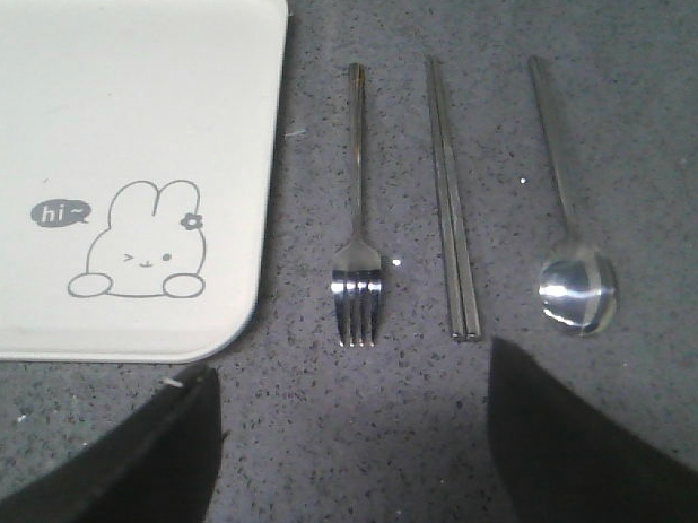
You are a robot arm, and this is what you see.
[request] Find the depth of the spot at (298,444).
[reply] about 24.4 centimeters
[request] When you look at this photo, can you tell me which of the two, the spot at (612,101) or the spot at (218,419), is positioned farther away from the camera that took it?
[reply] the spot at (612,101)
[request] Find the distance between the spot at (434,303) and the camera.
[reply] about 27.3 centimeters
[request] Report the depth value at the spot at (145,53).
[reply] about 35.4 centimeters
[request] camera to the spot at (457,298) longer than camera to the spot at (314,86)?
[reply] no
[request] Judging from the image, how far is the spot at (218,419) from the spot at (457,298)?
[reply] about 17.7 centimeters
